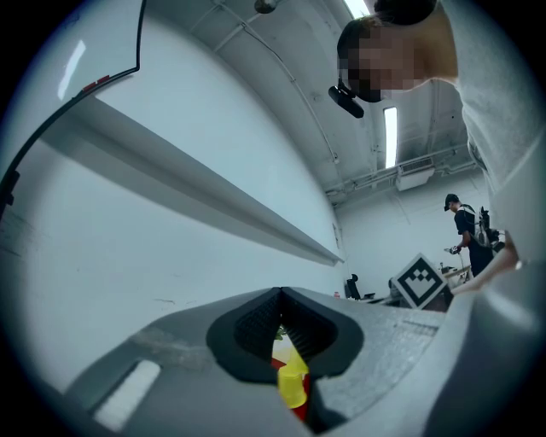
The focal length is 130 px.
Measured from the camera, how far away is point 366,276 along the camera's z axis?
2517mm

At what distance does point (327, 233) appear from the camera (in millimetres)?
1860

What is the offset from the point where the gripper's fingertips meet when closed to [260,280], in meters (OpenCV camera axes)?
(-0.105, 0.299, 0.631)

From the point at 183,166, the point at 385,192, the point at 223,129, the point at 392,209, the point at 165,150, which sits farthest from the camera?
the point at 385,192

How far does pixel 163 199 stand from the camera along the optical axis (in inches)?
16.29

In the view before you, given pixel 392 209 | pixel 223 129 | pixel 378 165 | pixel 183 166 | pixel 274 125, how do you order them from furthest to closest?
pixel 392 209
pixel 378 165
pixel 274 125
pixel 223 129
pixel 183 166

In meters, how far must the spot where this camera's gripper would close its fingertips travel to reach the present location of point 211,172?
0.521

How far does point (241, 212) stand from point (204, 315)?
0.732 m

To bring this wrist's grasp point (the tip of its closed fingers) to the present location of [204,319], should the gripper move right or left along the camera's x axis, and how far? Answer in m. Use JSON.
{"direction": "left", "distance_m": 0.048}

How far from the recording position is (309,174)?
1987 millimetres

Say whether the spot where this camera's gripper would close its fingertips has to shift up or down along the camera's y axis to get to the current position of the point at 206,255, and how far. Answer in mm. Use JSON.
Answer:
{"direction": "down", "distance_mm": 92}

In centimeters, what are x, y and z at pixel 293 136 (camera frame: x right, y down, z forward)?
(27.2, -136.4, 179.1)

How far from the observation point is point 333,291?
1928mm

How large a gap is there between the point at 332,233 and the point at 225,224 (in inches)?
79.65

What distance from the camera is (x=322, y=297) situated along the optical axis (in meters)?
0.084

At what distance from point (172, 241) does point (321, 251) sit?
168.2 cm

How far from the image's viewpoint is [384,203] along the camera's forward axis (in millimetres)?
2762

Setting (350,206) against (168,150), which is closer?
(168,150)

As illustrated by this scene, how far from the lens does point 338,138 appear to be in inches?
75.16

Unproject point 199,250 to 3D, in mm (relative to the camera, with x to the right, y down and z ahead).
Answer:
(-331, 120, 496)

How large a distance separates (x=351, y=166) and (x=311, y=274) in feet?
7.877

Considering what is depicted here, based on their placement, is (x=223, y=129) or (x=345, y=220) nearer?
(x=223, y=129)

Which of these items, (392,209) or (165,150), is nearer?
(165,150)

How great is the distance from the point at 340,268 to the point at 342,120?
2.934 meters

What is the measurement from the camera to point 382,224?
2659 millimetres

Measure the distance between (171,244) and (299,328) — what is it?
0.530 meters

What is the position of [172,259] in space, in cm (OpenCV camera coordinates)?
(-38.8, 13.9, 39.4)
